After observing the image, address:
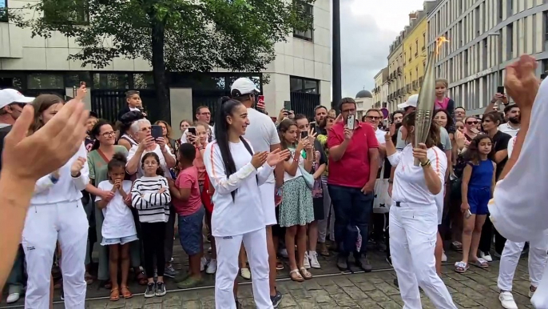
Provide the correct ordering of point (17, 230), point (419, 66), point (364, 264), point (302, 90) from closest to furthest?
point (17, 230), point (364, 264), point (302, 90), point (419, 66)

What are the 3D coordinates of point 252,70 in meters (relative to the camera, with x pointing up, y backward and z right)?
(2.88, -15.02, -0.75)

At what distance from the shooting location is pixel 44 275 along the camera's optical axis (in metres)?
3.59

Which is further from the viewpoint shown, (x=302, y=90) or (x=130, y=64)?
(x=302, y=90)

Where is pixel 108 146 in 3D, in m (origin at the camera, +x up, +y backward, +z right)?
(0.09, -5.38, -2.03)

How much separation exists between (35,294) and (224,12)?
8440 mm

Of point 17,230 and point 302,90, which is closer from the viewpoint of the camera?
point 17,230

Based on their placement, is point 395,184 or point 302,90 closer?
point 395,184

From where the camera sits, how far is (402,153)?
4.16 m

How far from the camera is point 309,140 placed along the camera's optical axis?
17.2 ft

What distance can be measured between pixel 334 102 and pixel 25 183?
25.4 feet

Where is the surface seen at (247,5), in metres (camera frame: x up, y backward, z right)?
(3.66, -10.77, -0.66)

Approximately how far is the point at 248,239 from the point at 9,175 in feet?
9.25

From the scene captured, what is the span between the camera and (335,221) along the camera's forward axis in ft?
20.2

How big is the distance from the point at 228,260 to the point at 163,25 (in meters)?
8.42

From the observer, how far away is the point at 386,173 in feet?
21.7

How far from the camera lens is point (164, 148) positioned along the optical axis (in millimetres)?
5582

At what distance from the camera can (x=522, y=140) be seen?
164cm

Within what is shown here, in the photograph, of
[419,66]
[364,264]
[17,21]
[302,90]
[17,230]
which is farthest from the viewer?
[419,66]

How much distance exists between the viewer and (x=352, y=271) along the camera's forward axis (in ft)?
19.3

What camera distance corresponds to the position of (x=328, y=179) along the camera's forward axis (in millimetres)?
6152

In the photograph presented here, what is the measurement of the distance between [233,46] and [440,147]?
10020 mm

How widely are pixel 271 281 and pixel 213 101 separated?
42.9 ft
